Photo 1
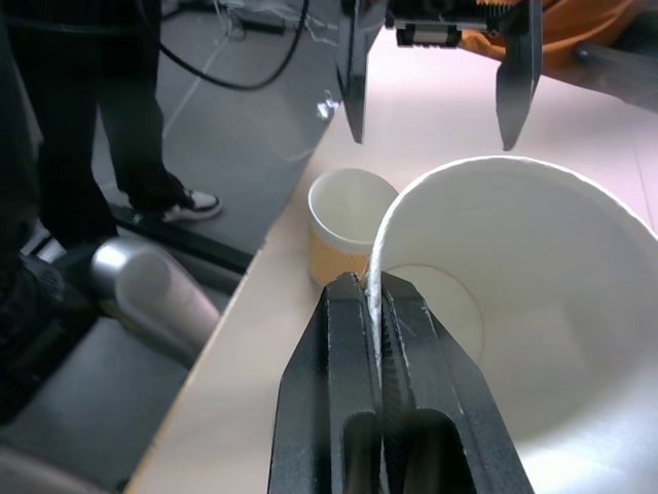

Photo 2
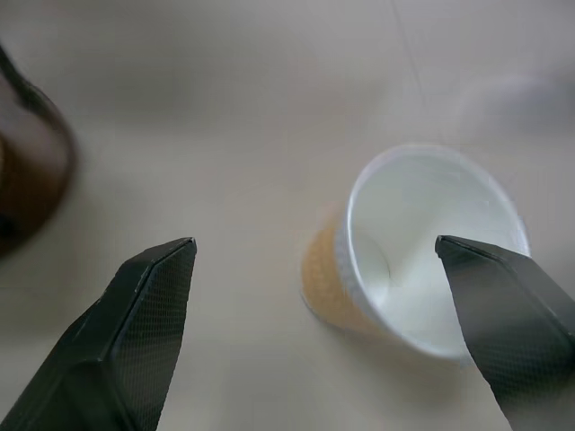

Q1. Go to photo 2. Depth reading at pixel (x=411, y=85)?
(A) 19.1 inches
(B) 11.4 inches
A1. B

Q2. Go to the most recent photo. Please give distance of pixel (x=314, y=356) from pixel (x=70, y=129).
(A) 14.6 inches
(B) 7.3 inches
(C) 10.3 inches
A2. B

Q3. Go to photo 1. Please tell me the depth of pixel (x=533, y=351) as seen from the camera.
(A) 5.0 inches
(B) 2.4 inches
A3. A

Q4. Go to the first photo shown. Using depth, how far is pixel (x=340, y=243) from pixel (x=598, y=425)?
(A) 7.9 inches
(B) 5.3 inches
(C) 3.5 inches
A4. A

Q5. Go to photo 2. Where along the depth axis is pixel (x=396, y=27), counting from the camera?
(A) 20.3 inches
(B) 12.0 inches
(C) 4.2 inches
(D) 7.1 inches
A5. B

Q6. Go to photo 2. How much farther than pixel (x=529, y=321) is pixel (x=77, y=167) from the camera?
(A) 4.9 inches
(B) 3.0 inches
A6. A

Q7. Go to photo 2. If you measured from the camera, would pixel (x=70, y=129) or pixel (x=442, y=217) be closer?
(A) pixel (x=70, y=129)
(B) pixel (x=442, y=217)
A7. B

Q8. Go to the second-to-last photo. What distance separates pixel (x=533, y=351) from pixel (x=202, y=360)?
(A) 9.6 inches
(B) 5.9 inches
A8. A

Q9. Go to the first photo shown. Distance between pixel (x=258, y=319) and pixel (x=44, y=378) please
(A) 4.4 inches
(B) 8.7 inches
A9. B

